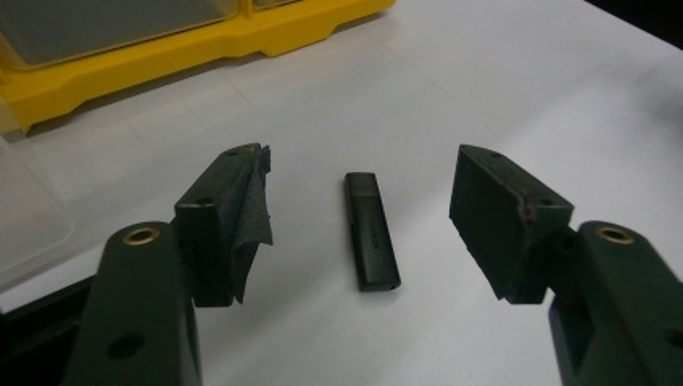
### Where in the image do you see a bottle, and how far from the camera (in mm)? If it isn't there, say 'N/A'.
N/A

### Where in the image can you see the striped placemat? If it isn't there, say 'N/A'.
N/A

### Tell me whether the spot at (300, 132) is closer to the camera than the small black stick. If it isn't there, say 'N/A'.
Nope

